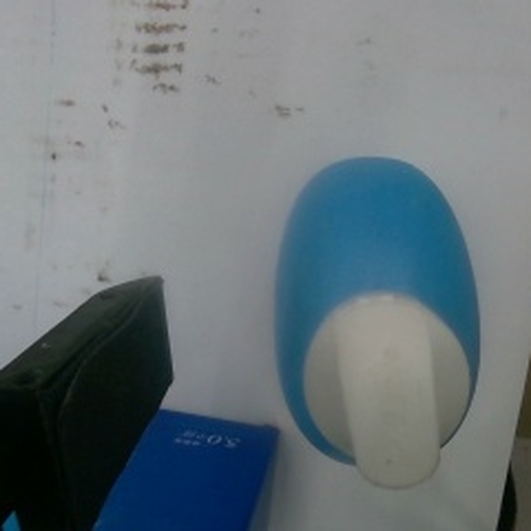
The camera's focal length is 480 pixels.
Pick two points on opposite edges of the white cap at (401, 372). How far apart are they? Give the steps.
Actual size ≈ 3.2 cm
Endpoints: (332, 443), (446, 328)
Size in the image = √((446 − 332)² + (443 − 328)²) = 162 px
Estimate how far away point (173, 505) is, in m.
0.209
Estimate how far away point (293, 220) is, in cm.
26.9
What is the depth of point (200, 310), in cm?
28.7
